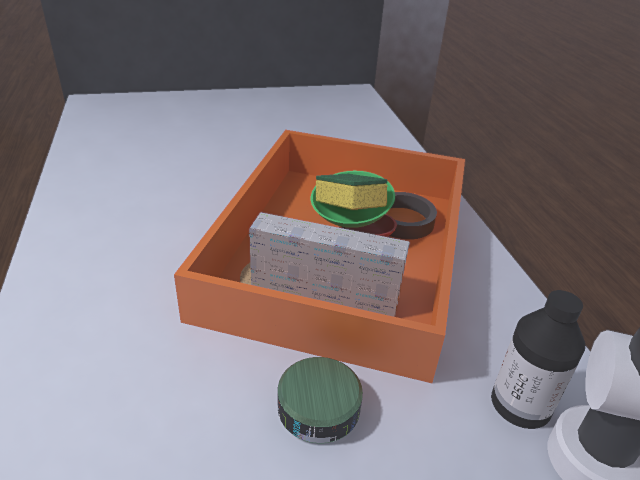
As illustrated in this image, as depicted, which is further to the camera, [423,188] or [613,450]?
[423,188]

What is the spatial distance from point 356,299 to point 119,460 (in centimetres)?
31.0

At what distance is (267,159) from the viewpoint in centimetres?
82.7

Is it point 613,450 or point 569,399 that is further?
point 569,399

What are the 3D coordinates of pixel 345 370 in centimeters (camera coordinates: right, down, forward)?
(2.6, 13.4, 55.6)

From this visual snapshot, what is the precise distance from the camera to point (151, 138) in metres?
1.027

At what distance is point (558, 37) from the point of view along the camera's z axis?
402.9cm

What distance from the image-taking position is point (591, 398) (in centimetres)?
46.3

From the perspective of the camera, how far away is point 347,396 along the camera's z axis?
0.530 meters

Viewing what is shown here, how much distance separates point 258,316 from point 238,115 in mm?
638

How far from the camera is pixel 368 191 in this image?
705 mm

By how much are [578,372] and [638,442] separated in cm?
15.9

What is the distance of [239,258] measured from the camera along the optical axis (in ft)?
2.444

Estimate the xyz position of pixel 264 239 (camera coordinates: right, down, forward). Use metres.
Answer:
(-0.066, -0.001, 0.646)

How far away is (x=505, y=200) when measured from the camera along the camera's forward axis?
2.109 m

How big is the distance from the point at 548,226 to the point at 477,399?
5.134 ft

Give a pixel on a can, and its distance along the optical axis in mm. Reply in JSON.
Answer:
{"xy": [319, 399], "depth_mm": 526}

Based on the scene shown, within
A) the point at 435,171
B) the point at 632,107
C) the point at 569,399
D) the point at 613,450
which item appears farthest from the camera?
the point at 632,107
